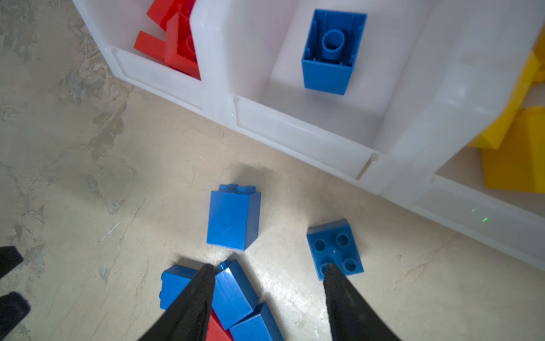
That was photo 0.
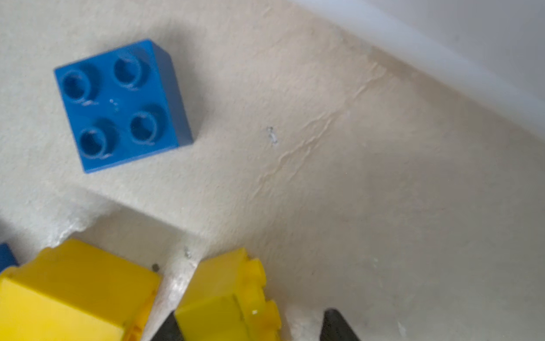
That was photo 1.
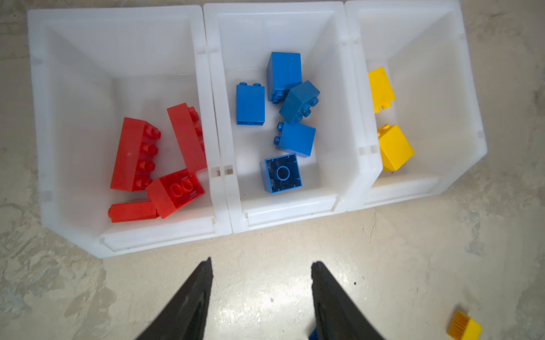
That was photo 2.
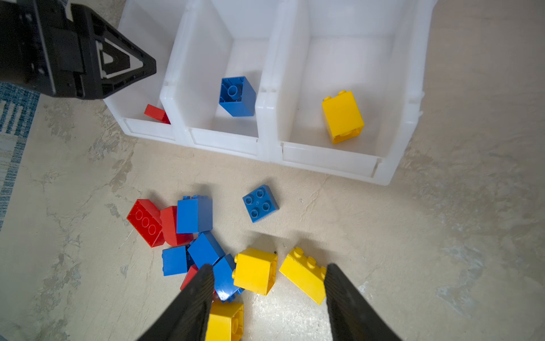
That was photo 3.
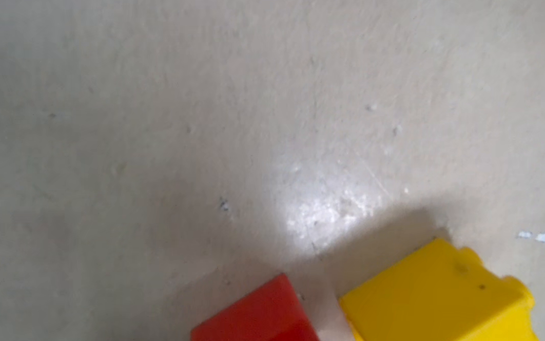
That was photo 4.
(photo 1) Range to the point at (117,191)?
11.3 cm
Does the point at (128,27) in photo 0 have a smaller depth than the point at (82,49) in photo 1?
nope
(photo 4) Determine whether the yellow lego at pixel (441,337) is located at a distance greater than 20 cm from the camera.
nope
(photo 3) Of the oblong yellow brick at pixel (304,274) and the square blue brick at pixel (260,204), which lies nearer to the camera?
the oblong yellow brick
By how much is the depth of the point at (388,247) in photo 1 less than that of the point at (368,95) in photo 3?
11.0 cm
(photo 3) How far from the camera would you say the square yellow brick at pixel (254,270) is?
20.9 cm
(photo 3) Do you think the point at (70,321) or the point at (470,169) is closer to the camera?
the point at (470,169)
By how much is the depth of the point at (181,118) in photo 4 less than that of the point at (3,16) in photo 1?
2.0 cm
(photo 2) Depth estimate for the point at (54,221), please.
12.8 cm
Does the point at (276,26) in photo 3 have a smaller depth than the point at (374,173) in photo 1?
nope
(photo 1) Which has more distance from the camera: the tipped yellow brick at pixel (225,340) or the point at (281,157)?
the point at (281,157)
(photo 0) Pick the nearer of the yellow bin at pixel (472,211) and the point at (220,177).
the yellow bin at pixel (472,211)
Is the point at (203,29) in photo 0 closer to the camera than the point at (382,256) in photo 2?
yep
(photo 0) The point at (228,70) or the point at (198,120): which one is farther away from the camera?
the point at (198,120)
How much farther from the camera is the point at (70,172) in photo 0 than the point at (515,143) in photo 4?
12.9 cm
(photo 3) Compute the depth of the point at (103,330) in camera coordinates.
29.4 cm
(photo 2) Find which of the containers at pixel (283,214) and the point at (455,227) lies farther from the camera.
the point at (455,227)
